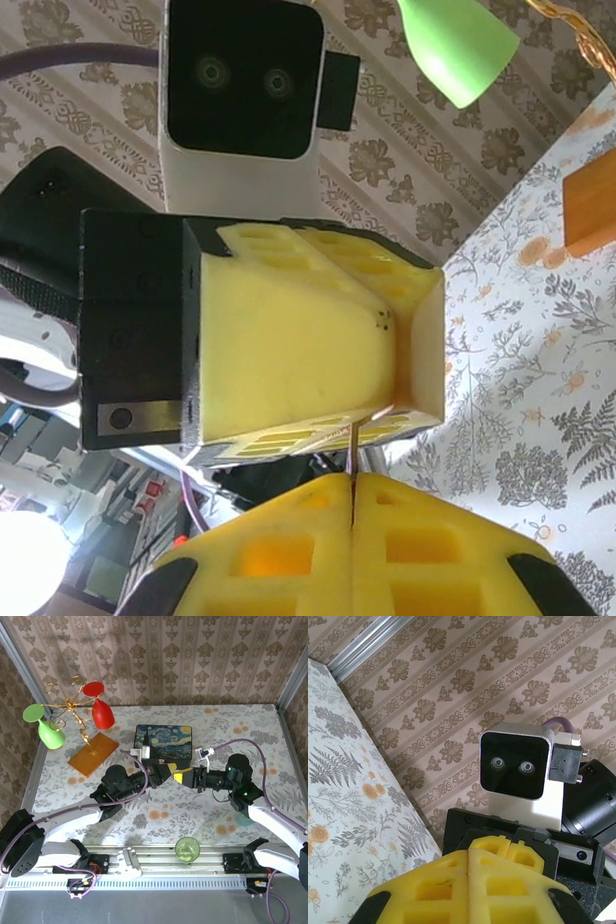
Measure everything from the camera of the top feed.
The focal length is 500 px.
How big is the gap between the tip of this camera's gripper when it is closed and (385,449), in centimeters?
47.0

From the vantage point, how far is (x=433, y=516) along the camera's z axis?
0.072m

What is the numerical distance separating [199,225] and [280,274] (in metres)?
0.043

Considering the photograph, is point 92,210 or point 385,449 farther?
point 385,449

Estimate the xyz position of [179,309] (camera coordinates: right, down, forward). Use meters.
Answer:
(-0.035, 0.001, 0.141)

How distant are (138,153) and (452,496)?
0.572 meters

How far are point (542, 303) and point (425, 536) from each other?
455mm

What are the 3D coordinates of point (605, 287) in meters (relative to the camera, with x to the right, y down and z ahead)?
(0.260, -0.019, 0.418)

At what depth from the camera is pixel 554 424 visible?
1.241 ft

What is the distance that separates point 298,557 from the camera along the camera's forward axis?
2.88 inches

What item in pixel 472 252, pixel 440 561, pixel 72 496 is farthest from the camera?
pixel 72 496

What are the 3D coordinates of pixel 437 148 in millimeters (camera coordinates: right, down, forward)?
(188, -231, 710)

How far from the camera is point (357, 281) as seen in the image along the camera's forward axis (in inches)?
3.44

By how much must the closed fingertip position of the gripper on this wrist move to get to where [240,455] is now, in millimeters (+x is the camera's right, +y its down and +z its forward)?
(-22, -4, 16)

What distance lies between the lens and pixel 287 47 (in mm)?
133

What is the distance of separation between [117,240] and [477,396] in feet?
1.349

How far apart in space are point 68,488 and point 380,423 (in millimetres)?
1407

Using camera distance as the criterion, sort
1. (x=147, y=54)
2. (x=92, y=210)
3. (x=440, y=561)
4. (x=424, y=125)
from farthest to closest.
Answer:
(x=424, y=125), (x=147, y=54), (x=92, y=210), (x=440, y=561)

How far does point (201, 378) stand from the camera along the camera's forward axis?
89 millimetres

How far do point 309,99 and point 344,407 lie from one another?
0.098m

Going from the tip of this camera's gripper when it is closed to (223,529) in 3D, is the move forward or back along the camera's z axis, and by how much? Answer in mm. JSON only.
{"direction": "back", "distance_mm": 20}

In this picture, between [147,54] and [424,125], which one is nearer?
[147,54]

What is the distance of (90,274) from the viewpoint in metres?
0.132

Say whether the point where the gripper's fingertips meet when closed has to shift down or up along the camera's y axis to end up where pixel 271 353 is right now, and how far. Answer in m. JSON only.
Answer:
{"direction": "up", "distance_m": 0.028}

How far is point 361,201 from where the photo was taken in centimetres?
72.8

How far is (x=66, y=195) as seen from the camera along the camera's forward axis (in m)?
0.200

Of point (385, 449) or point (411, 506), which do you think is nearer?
point (411, 506)
